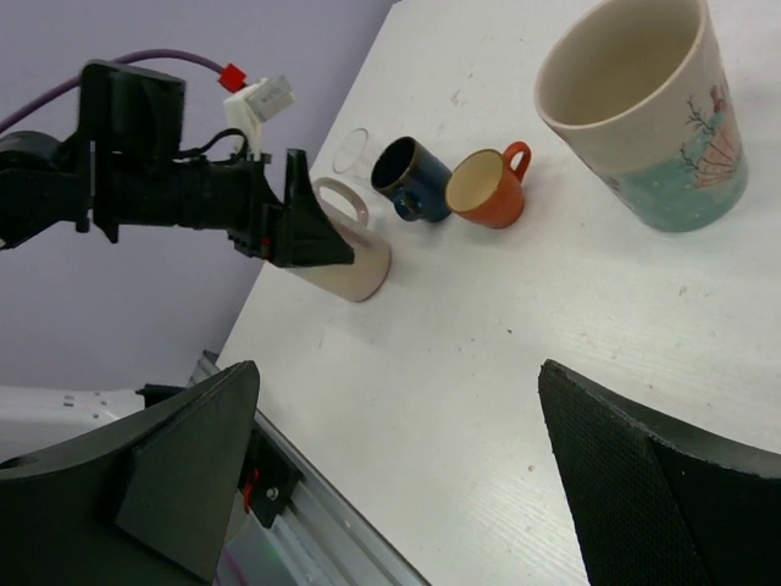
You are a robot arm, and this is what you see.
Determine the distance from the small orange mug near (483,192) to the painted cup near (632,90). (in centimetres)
14 cm
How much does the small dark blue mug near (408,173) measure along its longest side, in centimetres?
10 cm
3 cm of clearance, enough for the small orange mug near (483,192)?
No
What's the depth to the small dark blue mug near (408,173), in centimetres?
46 cm
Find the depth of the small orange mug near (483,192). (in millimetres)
413 mm
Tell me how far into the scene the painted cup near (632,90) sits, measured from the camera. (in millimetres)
300 mm
